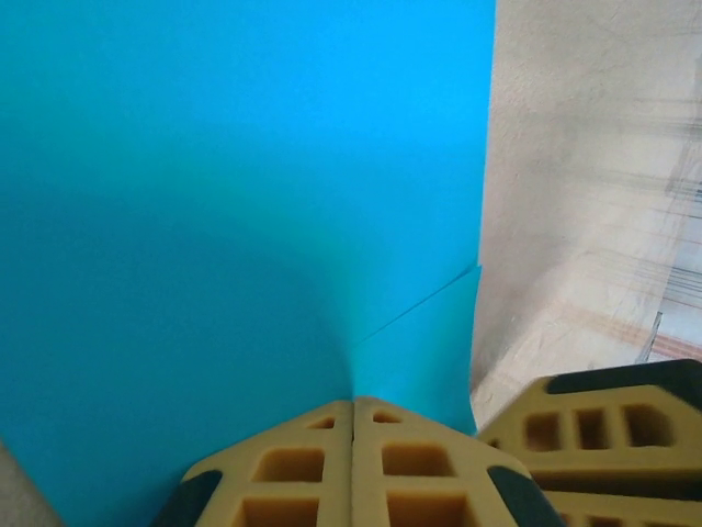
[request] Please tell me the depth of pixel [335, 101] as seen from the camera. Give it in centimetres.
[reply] That's 6.6 centimetres.
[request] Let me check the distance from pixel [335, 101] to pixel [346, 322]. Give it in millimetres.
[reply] 41 millimetres or so.
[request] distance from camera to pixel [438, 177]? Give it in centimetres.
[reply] The depth is 9.1 centimetres.
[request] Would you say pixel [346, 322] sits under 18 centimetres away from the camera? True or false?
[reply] True
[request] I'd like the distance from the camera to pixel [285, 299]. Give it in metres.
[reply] Looks like 0.071 metres.
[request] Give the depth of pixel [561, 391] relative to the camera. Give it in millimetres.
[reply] Depth: 117 millimetres.
